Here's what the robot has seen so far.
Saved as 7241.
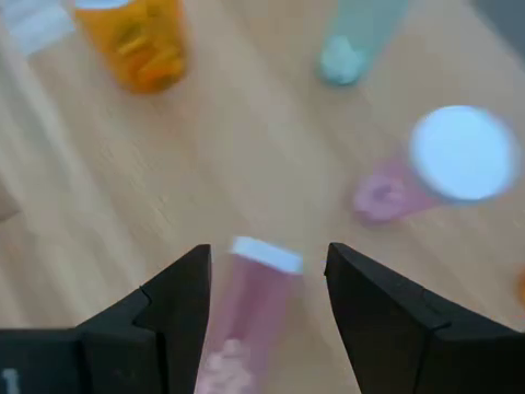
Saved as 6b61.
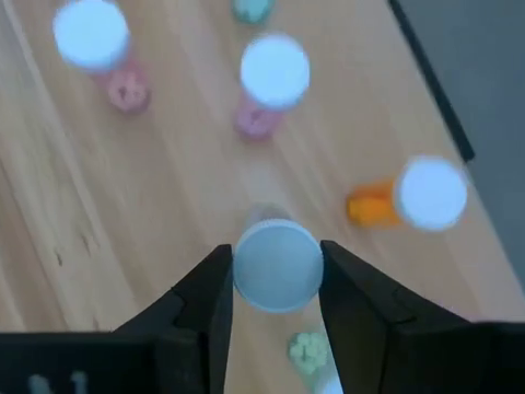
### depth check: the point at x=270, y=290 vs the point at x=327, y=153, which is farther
point at x=327, y=153

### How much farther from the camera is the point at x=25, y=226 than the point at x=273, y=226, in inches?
8.1

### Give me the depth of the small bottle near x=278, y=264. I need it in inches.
3.8

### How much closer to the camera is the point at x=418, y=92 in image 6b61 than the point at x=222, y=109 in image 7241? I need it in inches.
4.0

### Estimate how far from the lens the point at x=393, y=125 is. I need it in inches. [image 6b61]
7.8

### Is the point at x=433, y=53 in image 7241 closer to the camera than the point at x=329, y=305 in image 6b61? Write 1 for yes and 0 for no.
0

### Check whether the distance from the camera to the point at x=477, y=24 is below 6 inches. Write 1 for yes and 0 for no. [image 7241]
0

